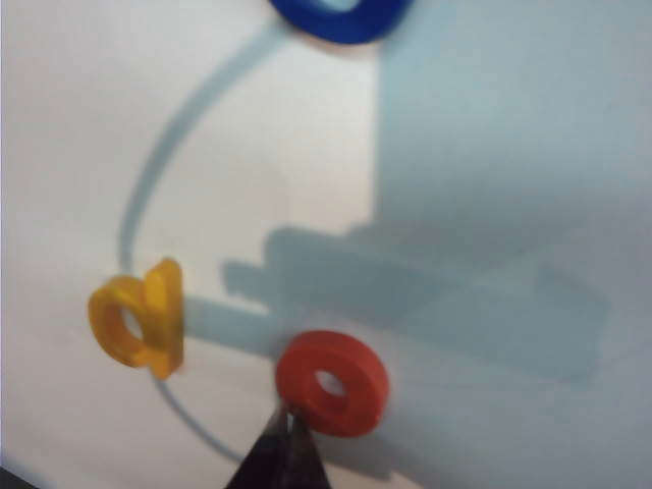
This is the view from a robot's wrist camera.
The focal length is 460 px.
The camera depth at the spot at (96,71) is 8.8 cm.
The distance from the camera to the spot at (378,93) is 7.3 cm.
Between the spot at (108,405) and the spot at (178,136), the greater distance from the camera belongs to the spot at (108,405).
The depth of the spot at (202,133) is 8.6 cm.
Measured from the camera, the spot at (365,304) is 9.1 cm away.
